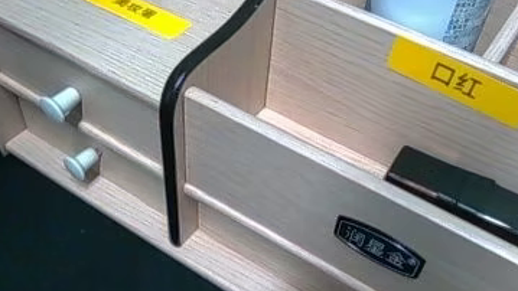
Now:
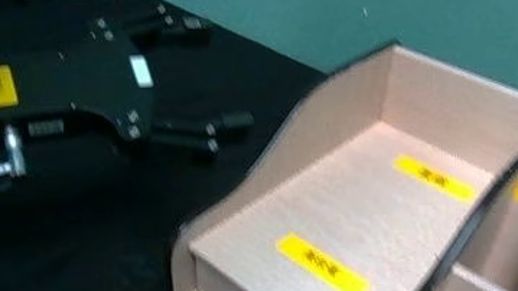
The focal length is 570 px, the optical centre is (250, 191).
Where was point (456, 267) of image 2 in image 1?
out of view
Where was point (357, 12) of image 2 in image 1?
out of view
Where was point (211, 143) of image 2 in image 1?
out of view
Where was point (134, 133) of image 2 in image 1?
out of view
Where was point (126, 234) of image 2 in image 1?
out of view
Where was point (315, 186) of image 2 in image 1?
out of view
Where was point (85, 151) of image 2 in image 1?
out of view
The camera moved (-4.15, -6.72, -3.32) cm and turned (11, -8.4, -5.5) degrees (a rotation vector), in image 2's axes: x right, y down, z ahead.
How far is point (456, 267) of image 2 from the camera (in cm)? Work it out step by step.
Match in image 1: out of view, so can't triangulate
Depth ≈ 25.0 cm
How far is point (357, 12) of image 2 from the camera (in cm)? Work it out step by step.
Match in image 1: out of view, so can't triangulate
Depth ≈ 56.3 cm
